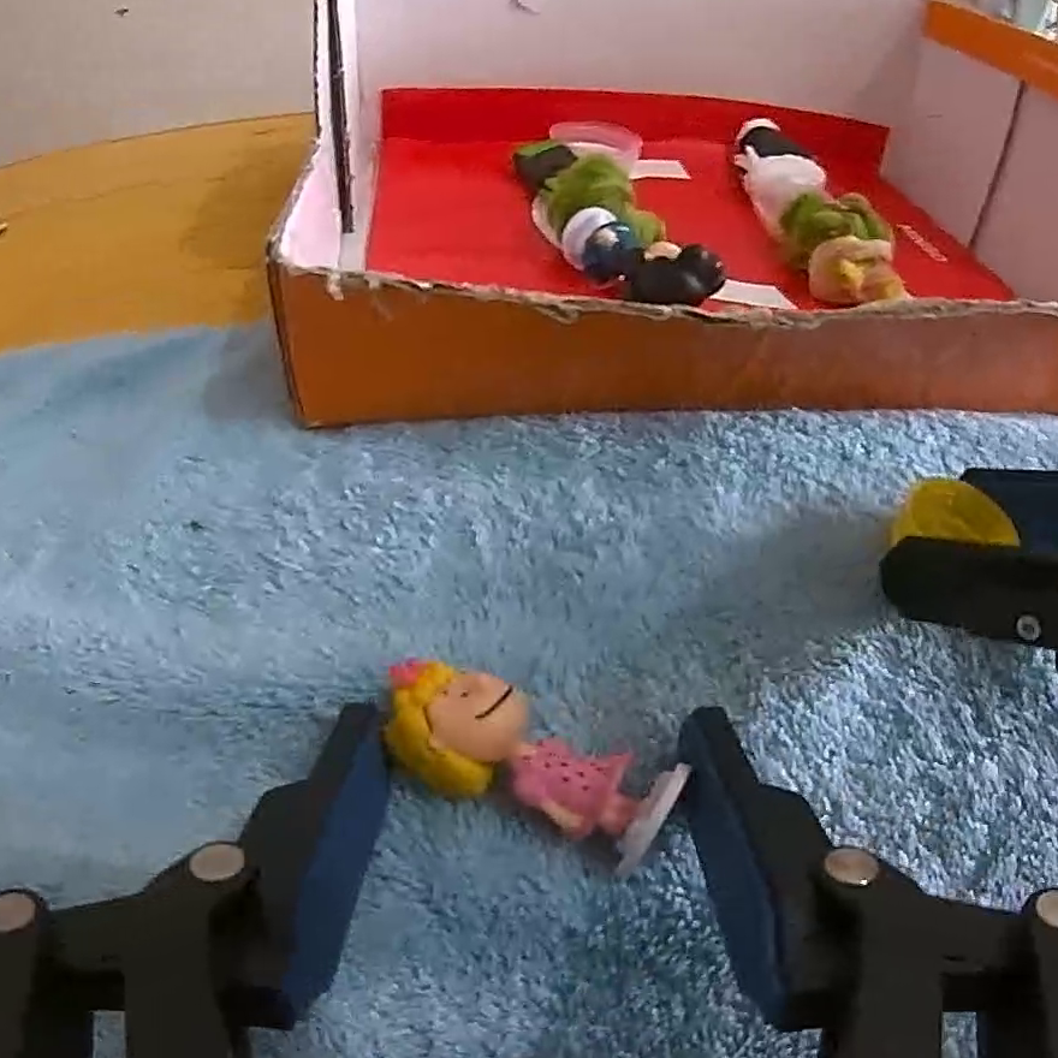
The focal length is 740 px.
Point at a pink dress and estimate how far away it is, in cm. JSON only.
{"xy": [569, 782], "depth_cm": 10.9}
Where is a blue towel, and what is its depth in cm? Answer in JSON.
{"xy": [41, 607], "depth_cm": 12.9}
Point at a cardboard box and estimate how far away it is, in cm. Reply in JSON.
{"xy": [990, 113], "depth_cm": 23.2}
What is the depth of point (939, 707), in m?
0.125
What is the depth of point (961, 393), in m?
0.175
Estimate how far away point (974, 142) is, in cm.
24.7
